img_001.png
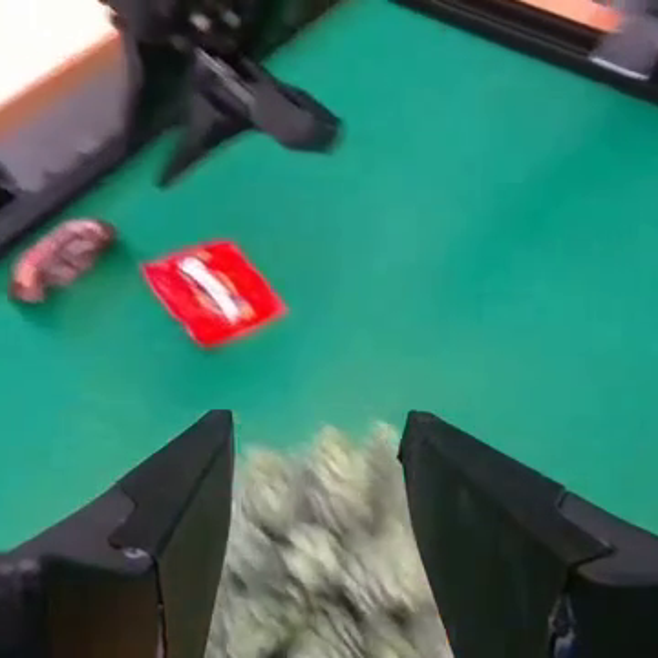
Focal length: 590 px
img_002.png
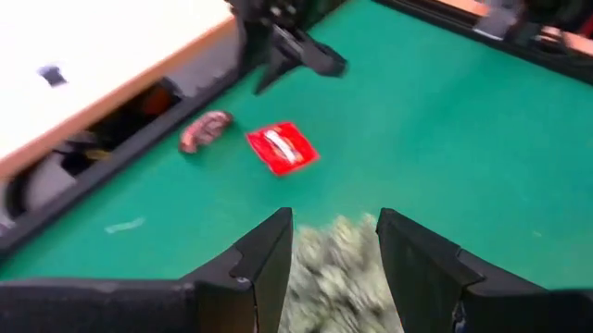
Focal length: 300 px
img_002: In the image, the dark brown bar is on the left.
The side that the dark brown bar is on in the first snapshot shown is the left.
